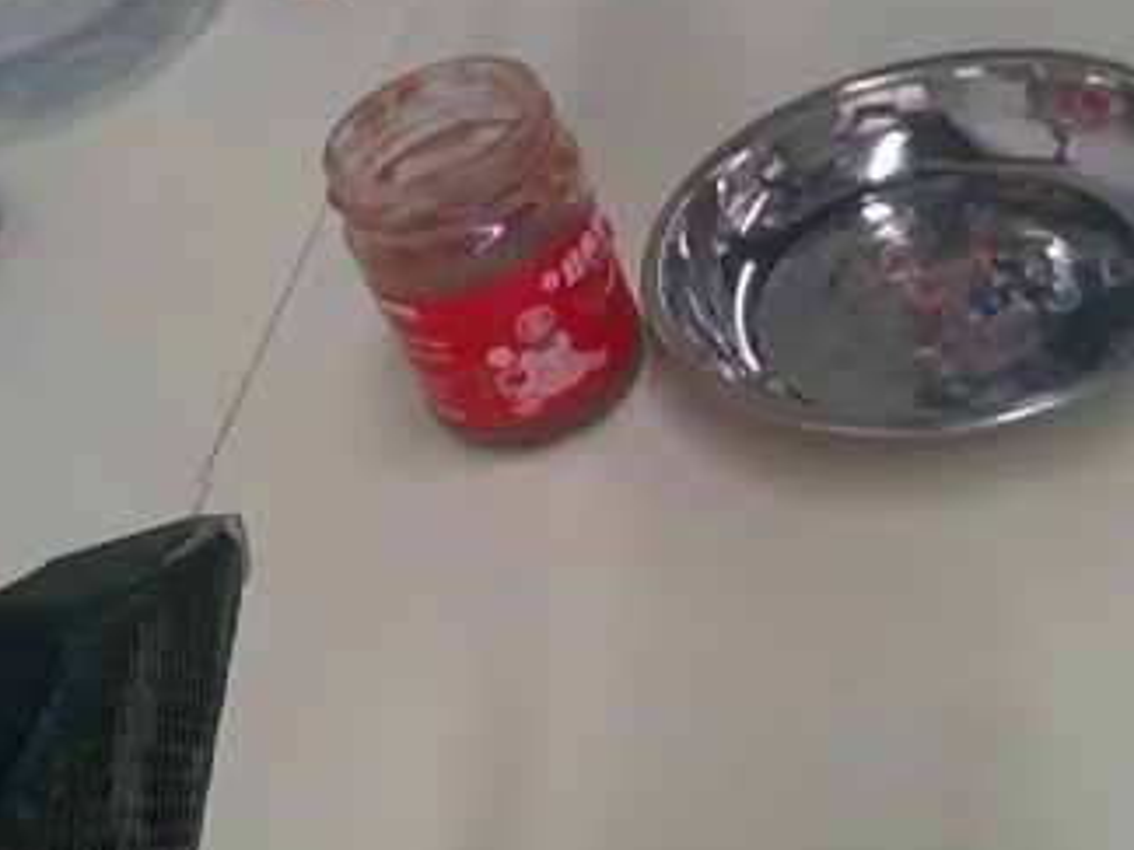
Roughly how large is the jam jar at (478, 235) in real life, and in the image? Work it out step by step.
Physical span ≈ 9.1 cm
Opposite edges: (410, 71), (561, 433)
Apparent span = √((561 − 410)² + (433 − 71)²) = 392 px
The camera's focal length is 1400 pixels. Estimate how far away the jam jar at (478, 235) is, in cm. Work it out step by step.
Depth = focal length × physical span / apparent span = 1400 × 9.1 / 392 = 32.5 cm
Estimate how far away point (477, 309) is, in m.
0.307
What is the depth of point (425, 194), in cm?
29.1
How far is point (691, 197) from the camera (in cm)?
35.5
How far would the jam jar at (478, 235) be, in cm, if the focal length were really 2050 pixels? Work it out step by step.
Depth = focal length × physical span / apparent span = 2050 × 9.1 / 392 = 47.6 cm
